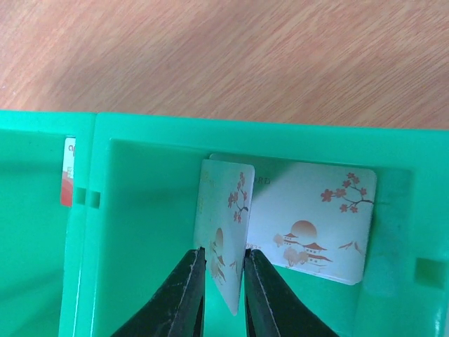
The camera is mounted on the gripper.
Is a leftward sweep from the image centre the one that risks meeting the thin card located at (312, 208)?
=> no
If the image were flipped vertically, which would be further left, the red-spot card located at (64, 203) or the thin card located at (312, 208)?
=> the red-spot card
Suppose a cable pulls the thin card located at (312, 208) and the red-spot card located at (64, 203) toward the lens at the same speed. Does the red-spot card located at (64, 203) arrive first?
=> no
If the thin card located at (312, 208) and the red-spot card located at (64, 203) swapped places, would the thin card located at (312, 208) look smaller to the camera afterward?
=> yes
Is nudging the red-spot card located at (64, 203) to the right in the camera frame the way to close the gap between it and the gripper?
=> yes
